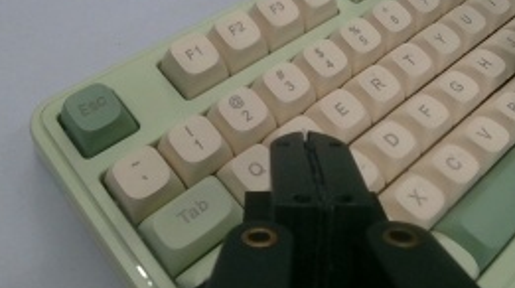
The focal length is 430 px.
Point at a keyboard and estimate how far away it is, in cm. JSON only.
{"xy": [375, 52], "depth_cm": 16.2}
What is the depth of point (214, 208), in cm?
12.4
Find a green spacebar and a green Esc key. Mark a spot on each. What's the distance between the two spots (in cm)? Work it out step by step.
Green spacebar: pixel (482, 221), depth ≈ 13.1 cm
Green Esc key: pixel (95, 119), depth ≈ 13.0 cm
Offset across the image ≈ 12.2 cm
Depth offset = 13.1 − 13.0 = 0.1 cm
Distance = √(offset across the image² + depth offset²) = √(12.2² + 0.1²) = 12.2 cm
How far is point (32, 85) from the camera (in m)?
0.183
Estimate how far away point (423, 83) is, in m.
0.162
